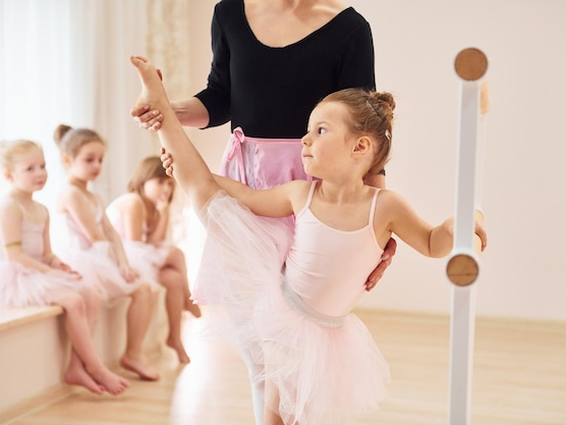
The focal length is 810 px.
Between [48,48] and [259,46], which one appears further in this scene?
[48,48]

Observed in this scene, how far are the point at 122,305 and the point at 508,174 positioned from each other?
8.13ft

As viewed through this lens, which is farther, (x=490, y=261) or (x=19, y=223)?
(x=490, y=261)

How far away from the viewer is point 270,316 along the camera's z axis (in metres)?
1.72

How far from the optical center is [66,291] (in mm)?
3344

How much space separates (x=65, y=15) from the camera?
3.96m

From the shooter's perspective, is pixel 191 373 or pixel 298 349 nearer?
pixel 298 349

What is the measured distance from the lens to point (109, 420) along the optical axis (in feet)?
9.98

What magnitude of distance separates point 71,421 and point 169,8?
9.04 ft

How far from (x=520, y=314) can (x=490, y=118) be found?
121 centimetres

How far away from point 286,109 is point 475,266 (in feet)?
2.31

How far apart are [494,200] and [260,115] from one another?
134 inches

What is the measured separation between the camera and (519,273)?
494cm

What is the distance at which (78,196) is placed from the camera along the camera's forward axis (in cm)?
361

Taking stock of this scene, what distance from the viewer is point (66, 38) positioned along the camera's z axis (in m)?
3.97

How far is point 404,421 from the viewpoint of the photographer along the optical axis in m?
3.07

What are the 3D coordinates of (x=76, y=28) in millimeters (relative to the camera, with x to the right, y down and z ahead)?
(-1013, -905, 4013)

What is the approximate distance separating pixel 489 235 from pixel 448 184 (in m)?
0.40

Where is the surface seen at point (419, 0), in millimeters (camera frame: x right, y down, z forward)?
(859, -1328, 5083)

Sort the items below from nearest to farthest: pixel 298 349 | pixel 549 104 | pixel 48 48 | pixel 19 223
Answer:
1. pixel 298 349
2. pixel 19 223
3. pixel 48 48
4. pixel 549 104

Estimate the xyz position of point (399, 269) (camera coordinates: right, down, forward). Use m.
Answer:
(0.74, 0.36, 5.18)

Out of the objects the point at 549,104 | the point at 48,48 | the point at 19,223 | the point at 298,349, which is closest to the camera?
the point at 298,349

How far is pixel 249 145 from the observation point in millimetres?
1892
